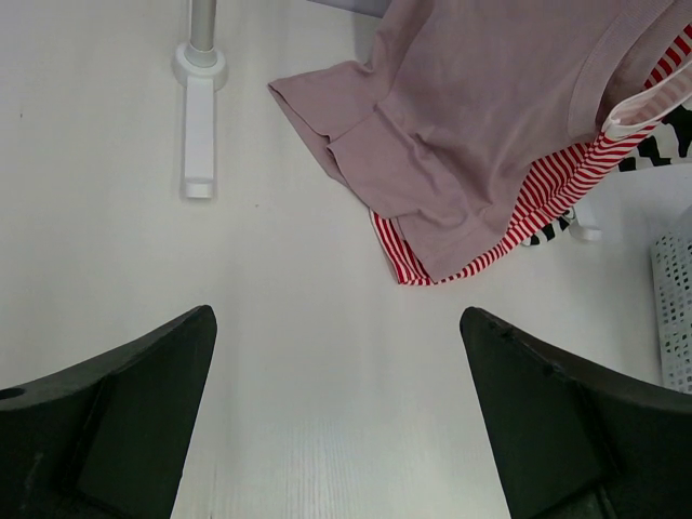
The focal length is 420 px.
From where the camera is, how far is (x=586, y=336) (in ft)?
1.72

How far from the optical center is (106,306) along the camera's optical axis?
0.38 meters

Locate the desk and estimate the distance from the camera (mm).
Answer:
(108, 271), 390 mm

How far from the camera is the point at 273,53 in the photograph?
55.7 cm

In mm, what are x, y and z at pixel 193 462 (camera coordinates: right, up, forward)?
(-129, -166, 349)

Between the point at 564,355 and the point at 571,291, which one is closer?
the point at 564,355

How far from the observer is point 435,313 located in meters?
0.47

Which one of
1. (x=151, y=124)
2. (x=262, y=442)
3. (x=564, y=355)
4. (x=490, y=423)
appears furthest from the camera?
(x=151, y=124)

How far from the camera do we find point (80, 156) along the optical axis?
1.394 feet

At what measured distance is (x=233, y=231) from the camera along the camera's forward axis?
1.448ft

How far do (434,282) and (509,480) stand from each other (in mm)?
374

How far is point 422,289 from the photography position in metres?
0.48

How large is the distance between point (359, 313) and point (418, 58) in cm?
32.7

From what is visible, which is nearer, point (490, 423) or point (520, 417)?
point (520, 417)

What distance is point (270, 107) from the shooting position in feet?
1.71

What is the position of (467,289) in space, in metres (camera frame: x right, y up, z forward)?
(0.142, -0.031, 0.498)

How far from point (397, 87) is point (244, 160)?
0.24 metres

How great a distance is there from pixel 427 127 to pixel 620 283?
1.128ft
